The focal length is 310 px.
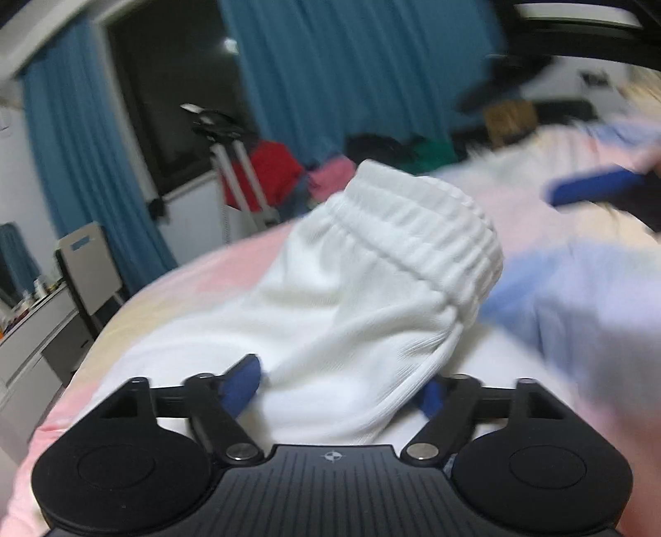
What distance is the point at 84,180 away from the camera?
1441 mm

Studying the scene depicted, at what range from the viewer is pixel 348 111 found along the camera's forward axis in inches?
57.33

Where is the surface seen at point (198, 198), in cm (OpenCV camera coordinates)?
(-81.0, -53.4, 167.1)

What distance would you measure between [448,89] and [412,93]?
22.1cm

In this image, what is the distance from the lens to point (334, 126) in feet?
4.86

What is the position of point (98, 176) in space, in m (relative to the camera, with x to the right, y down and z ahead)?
(-1.487, -0.707, 1.432)

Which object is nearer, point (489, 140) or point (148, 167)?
point (489, 140)

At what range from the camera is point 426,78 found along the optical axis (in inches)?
53.26

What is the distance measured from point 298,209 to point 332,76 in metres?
0.77

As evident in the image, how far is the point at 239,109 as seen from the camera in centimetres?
150.7

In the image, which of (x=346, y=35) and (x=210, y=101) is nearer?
(x=346, y=35)

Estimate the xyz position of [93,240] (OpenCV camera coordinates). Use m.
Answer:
(-1.167, -0.232, 1.154)

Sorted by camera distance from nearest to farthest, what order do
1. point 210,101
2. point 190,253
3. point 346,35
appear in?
point 346,35 < point 210,101 < point 190,253

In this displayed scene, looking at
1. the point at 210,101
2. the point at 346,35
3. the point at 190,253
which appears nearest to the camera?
the point at 346,35

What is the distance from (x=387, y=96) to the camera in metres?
1.42

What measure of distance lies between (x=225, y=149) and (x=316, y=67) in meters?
0.73

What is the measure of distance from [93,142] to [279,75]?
1.23m

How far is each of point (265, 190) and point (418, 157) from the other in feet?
2.25

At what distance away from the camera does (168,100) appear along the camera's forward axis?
145.3 cm

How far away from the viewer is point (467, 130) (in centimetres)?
149.9

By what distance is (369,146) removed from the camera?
1415 mm

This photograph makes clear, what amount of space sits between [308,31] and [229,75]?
535 mm
